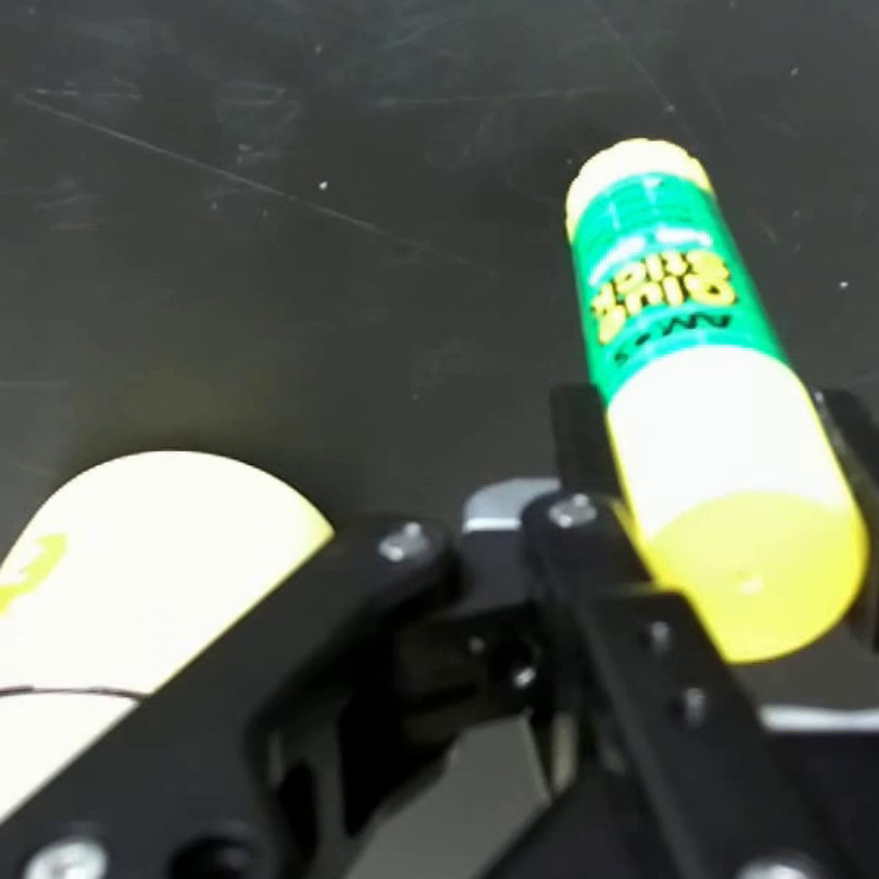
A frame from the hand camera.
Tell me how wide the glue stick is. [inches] 1.1in
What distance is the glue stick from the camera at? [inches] 5.4in
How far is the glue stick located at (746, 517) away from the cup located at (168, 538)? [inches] 6.1in
